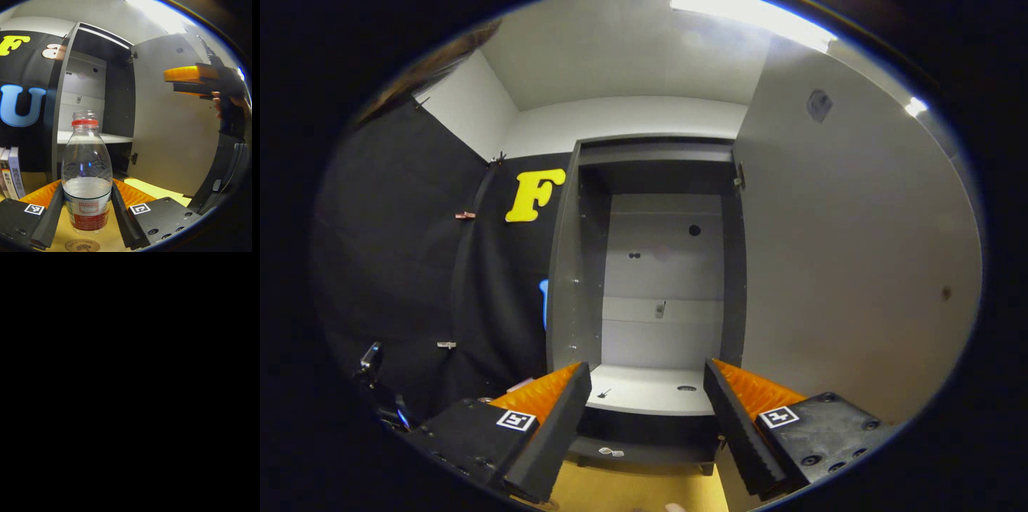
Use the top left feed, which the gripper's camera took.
depth at the cabinet door at (174, 132)	39 cm
how much farther the point at (156, 191) is than the point at (145, 99)	8 cm
distant one of the point at (136, 205), the point at (23, 97)	the point at (23, 97)
the point at (30, 131) depth from viewpoint	49 cm
the point at (134, 74) depth (from camera)	52 cm
